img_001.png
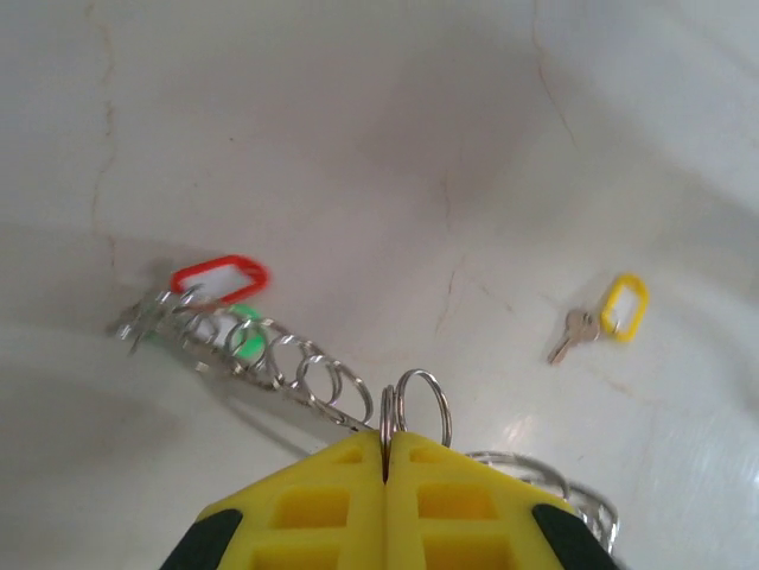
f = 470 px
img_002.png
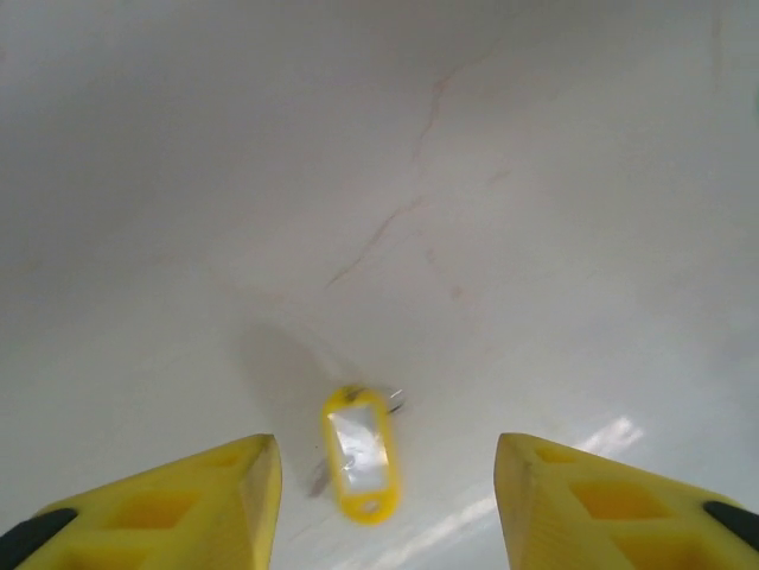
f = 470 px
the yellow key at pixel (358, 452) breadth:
24 mm.
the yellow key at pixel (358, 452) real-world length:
46 mm.
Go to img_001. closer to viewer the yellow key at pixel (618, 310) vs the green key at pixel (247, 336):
The green key.
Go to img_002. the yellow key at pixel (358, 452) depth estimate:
160 mm.
